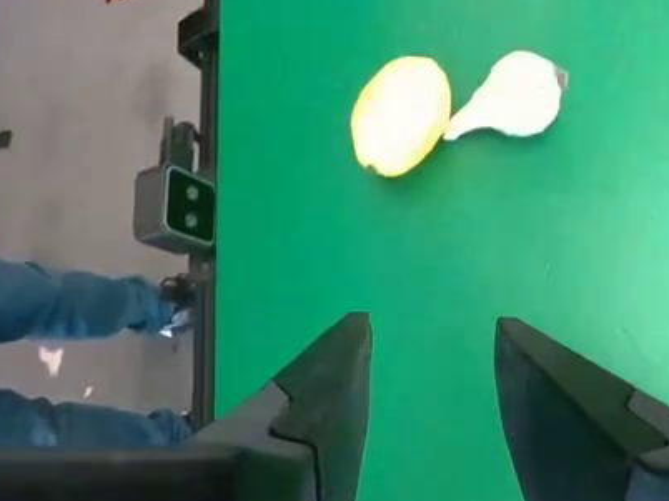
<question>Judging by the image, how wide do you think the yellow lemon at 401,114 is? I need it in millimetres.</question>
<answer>48 millimetres.</answer>
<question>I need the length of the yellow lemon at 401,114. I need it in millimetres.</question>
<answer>68 millimetres.</answer>
